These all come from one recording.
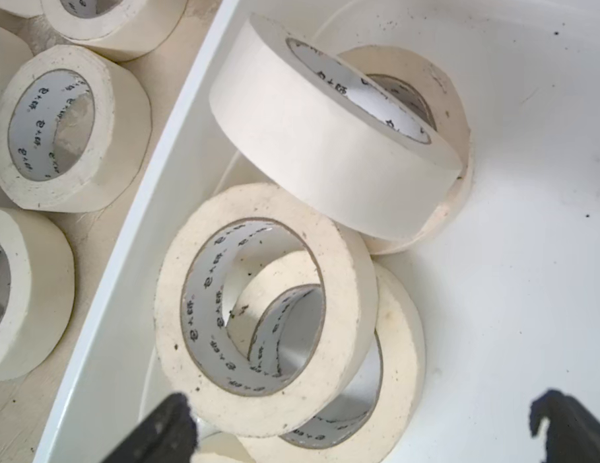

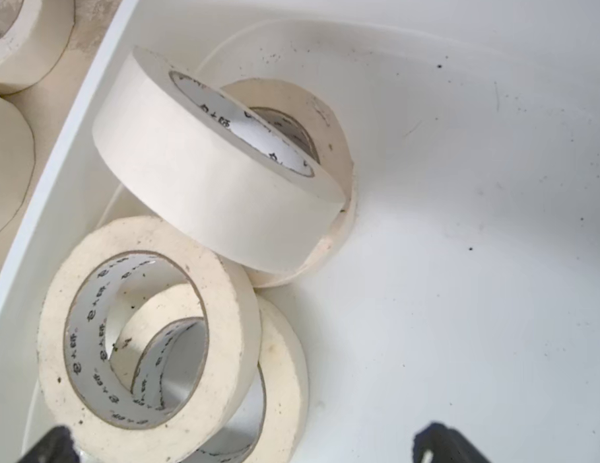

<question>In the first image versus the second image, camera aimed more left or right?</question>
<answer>left</answer>
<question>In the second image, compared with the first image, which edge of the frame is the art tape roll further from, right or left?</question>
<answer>right</answer>
